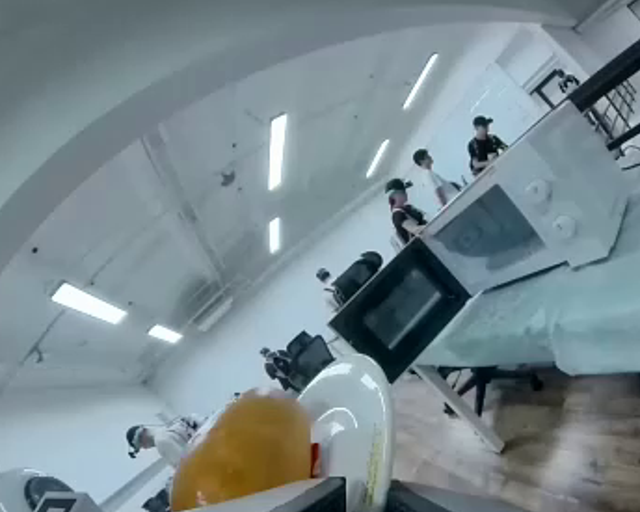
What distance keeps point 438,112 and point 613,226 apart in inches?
225.78

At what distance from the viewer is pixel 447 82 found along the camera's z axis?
481.0 centimetres

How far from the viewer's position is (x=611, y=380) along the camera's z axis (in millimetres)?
706

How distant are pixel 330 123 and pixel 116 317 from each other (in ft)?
13.719

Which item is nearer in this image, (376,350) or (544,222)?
(544,222)

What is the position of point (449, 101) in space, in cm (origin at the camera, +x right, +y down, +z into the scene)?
(223.4, -300.2, 488.6)

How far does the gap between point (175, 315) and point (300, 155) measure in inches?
149.00

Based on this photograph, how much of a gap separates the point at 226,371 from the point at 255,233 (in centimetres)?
274.0

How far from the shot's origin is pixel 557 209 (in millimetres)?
390

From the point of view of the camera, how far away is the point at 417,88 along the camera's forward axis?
4802 millimetres

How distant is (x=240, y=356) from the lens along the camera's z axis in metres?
5.330

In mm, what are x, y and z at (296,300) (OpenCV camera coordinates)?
(-473, 866, 5603)

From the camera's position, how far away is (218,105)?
3.196 metres

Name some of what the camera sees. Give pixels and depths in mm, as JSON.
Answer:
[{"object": "black-fronted box", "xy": [402, 309], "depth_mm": 736}, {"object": "white microwave", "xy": [514, 226], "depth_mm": 515}]

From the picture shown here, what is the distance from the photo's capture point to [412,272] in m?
0.759

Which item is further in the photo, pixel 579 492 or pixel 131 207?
pixel 131 207

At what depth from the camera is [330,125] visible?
4.656 metres

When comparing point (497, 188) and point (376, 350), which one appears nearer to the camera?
point (497, 188)
